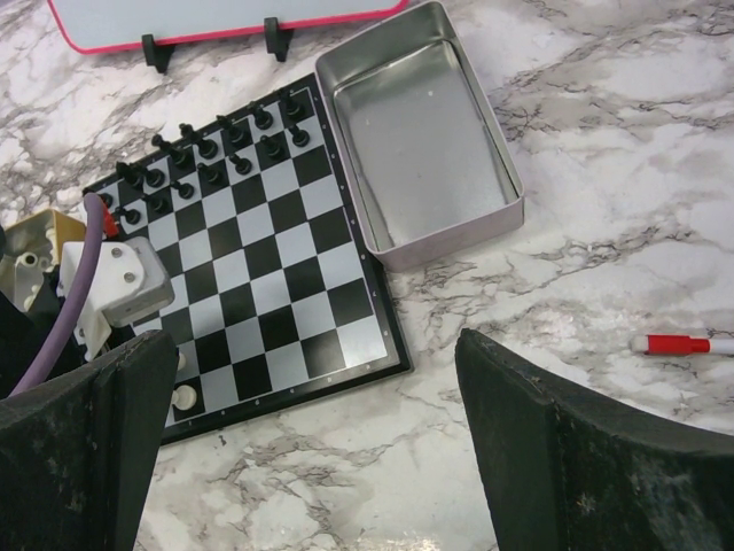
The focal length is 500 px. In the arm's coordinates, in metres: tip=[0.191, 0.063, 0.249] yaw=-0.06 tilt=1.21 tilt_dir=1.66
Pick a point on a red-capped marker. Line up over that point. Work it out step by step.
Red-capped marker: pixel (725, 344)
Where the gripper would land: (444, 398)
Error right in the picture ≈ 0.174 m
Error up in the picture ≈ 0.025 m
Picture right, in the arm's axes = (cos(yaw), sin(yaw)) = (cos(-0.06), sin(-0.06)) = (0.998, -0.060)
Picture up, in the arm's axes = (-sin(yaw), cos(yaw)) = (0.060, 0.998)
Move = error right × picture right + error up × picture up = 0.174 × (0.998, -0.060) + 0.025 × (0.060, 0.998) = (0.175, 0.015) m
Goal = tip + move = (0.191, 0.063) + (0.175, 0.015) = (0.366, 0.078) m
Length of the move = √(0.175² + 0.015²) = 0.176 m
Lined up already (within 0.02 m)? 0.176 ≥ 0.02, so no
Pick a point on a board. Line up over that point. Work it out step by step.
Board: pixel (301, 264)
Where the gripper would land: (444, 398)
Error right in the picture ≈ -0.105 m
Error up in the picture ≈ 0.109 m
Picture right, in the arm's axes = (cos(yaw), sin(yaw)) = (cos(-0.06), sin(-0.06)) = (0.998, -0.060)
Picture up, in the arm's axes = (-sin(yaw), cos(yaw)) = (0.060, 0.998)
Move = error right × picture right + error up × picture up = -0.105 × (0.998, -0.060) + 0.109 × (0.060, 0.998) = (-0.098, 0.115) m
Goal = tip + move = (0.191, 0.063) + (-0.098, 0.115) = (0.093, 0.178) m
Length of the move = √((-0.098)² + 0.115²) = 0.151 m
Lined up already (within 0.02 m)? 0.151 ≥ 0.02, so no
